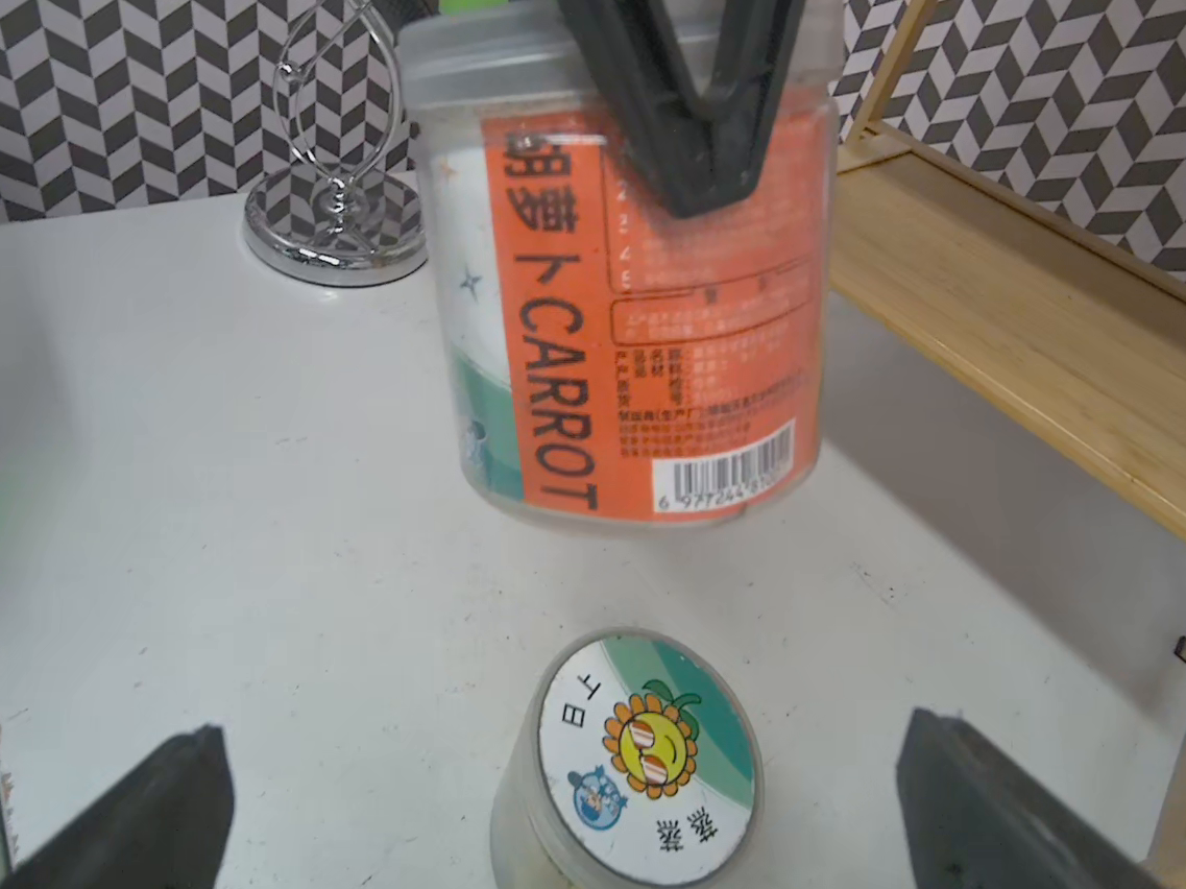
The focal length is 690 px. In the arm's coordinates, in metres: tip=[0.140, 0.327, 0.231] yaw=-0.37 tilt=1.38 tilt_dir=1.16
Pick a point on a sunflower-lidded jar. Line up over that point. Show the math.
Sunflower-lidded jar: at (639, 764)
Going straight down, the gripper lands: below the picture
Offset right in the picture ≈ 0.065 m
Offset up in the picture ≈ 0.059 m
Picture right, in the arm's axes = (cos(yaw), sin(yaw)) = (cos(-0.37), sin(-0.37)) = (0.932, -0.362)
Picture up, in the arm's axes = (-sin(yaw), cos(yaw)) = (0.362, 0.932)
Move = offset right · picture right + offset up · picture up = 0.065 · (0.932, -0.362) + 0.059 · (0.362, 0.932) = (0.082, 0.031) m
New position = tip + move = (0.140, 0.327) + (0.082, 0.031) = (0.222, 0.358) m
Distance to move = √(0.082² + 0.031²) = 0.088 m
Lined up to begin with (within 0.02 m)? 0.088 ≥ 0.02, so no
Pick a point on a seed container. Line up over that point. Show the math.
Seed container: at (636, 305)
Going straight down, the gripper lands: below the picture
Offset right in the picture ≈ 0.011 m
Offset up in the picture ≈ 0.052 m
Picture right, in the arm's axes = (cos(yaw), sin(yaw)) = (cos(-0.37), sin(-0.37)) = (0.932, -0.362)
Picture up, in the arm's axes = (-sin(yaw), cos(yaw)) = (0.362, 0.932)
Move = offset right · picture right + offset up · picture up = 0.011 · (0.932, -0.362) + 0.052 · (0.362, 0.932) = (0.029, 0.044) m
New position = tip + move = (0.140, 0.327) + (0.029, 0.044) = (0.169, 0.371) m
Distance to move = √(0.029² + 0.044²) = 0.053 m
Lined up to begin with (within 0.02 m)? 0.053 ≥ 0.02, so no
